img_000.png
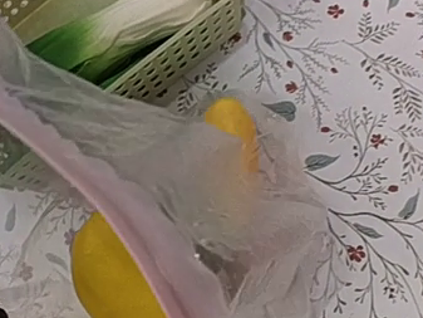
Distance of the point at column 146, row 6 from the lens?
~0.352 metres
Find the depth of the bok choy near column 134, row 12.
~0.354 metres
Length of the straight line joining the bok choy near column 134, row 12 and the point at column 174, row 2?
~0.037 metres
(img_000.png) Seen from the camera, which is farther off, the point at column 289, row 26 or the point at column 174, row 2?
the point at column 289, row 26
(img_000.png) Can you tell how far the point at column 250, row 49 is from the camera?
~0.415 metres
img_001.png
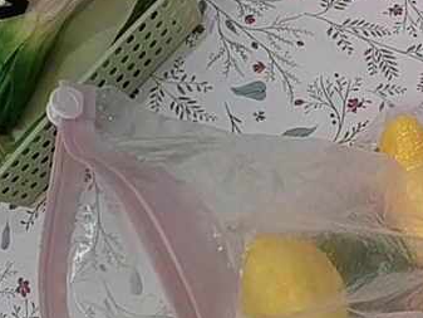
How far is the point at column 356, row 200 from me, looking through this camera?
~0.301 metres
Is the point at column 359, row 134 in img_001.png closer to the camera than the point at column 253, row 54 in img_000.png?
yes
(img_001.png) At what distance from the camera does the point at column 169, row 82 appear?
~0.413 metres
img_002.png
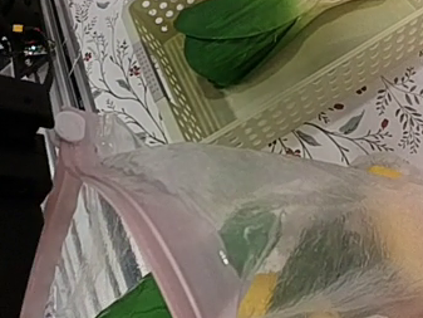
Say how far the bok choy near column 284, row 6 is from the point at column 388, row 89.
~0.132 metres
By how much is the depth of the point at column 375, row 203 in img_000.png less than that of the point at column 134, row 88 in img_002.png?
0.141 metres
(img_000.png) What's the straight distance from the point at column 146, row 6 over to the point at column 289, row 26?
~0.151 metres
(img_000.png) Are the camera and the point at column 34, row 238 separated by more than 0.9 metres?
no
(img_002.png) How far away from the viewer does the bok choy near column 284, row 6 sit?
~0.401 metres
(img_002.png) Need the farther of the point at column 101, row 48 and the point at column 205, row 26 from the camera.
the point at column 101, row 48
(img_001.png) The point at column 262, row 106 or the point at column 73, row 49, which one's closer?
the point at column 262, row 106
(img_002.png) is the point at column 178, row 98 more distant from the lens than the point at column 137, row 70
no
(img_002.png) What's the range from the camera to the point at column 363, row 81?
~0.385 metres
